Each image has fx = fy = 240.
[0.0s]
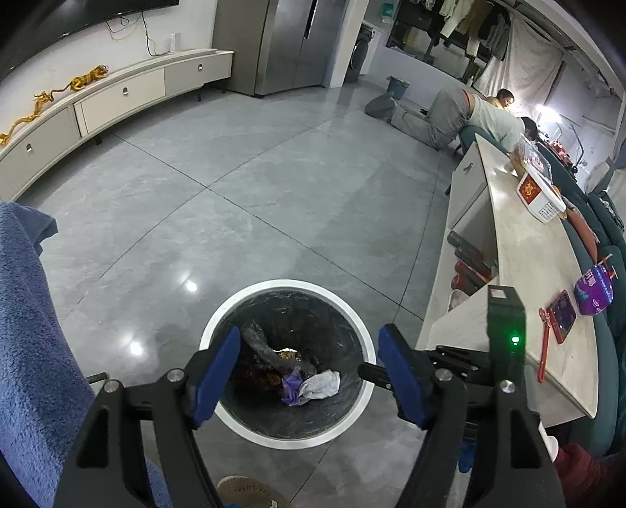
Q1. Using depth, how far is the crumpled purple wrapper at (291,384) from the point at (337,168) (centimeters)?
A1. 92.8

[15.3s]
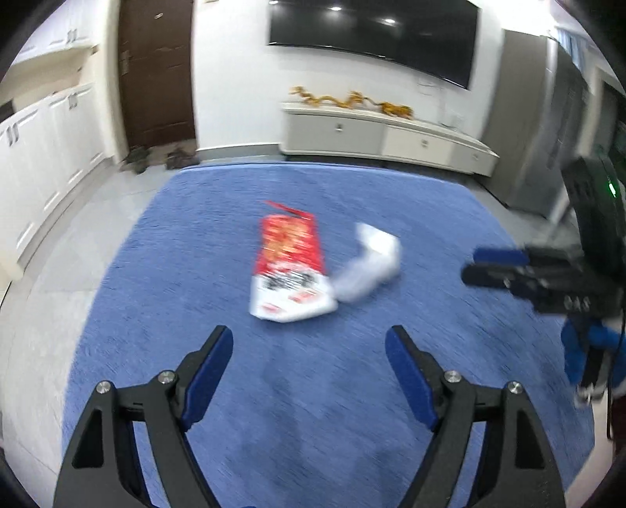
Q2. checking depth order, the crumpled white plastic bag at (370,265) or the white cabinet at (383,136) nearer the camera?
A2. crumpled white plastic bag

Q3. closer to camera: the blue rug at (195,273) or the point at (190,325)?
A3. point at (190,325)

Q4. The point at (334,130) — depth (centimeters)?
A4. 126.2

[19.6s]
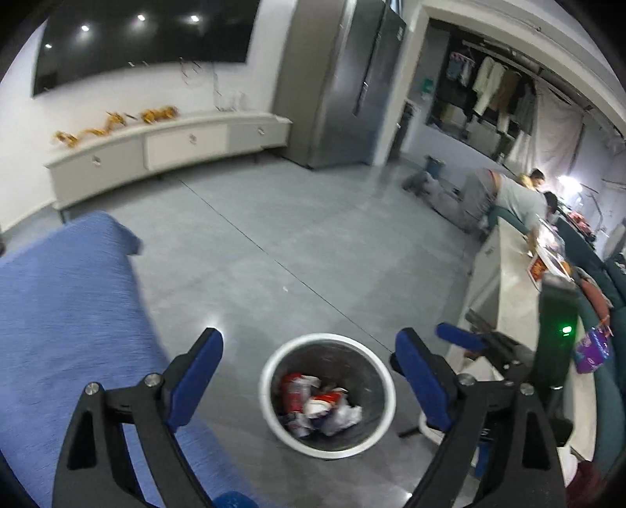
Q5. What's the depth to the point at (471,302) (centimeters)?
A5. 77.7

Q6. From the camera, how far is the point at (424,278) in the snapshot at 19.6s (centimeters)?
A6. 111.4

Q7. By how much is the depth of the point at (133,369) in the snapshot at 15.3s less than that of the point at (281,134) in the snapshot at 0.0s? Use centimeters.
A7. 100.0

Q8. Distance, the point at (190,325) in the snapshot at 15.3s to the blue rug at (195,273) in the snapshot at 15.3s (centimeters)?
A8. 5.8

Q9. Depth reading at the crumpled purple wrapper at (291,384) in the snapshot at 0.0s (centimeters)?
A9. 39.4

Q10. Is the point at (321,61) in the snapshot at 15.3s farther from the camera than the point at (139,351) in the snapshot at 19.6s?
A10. Yes.

